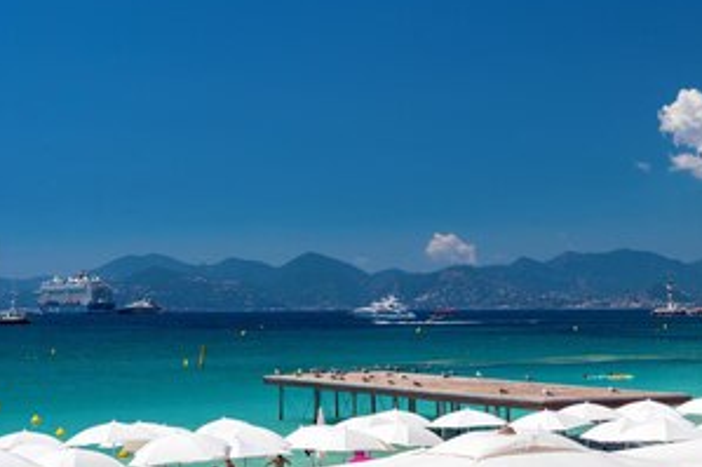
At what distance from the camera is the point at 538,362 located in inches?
2646

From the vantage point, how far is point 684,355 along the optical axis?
236 feet

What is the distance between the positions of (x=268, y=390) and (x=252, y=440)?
3094 centimetres

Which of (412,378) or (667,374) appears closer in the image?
(412,378)

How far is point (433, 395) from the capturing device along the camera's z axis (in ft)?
112

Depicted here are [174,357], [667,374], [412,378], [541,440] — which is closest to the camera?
[541,440]

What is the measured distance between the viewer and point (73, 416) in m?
41.1

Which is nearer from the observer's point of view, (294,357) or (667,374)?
(667,374)

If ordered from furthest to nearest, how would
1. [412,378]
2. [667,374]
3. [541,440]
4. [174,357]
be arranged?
[174,357] → [667,374] → [412,378] → [541,440]

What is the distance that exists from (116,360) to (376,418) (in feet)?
179

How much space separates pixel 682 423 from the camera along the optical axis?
1846 centimetres

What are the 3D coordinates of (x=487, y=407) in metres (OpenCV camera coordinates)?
(3.87, 4.95, 32.67)

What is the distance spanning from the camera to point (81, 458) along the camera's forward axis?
704 inches

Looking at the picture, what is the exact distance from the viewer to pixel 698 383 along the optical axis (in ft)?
160

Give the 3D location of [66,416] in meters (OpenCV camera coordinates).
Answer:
(-9.65, 6.30, 41.14)

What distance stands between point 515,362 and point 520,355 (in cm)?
815

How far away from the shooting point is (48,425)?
127 ft

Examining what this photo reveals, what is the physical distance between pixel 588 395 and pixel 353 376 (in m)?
11.5

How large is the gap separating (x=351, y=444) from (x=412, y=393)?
618 inches

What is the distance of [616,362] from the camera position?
6471 cm

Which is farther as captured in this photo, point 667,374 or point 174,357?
point 174,357

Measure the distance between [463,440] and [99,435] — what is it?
1433cm

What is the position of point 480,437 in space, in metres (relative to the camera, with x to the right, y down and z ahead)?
(1.04, 1.66, 9.30)
